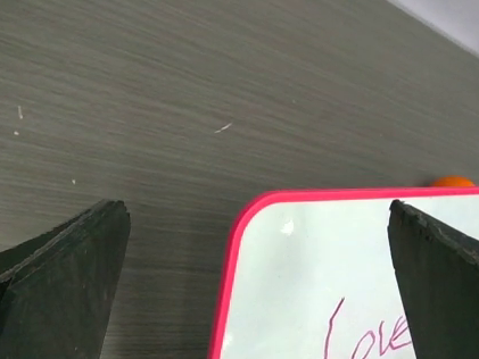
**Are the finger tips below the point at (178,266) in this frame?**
No.

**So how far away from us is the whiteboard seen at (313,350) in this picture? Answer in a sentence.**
I'd say 28.2 cm.

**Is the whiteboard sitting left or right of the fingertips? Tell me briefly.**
Right!

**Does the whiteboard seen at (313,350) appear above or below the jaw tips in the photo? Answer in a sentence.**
The whiteboard seen at (313,350) appears below the jaw tips in the photo.

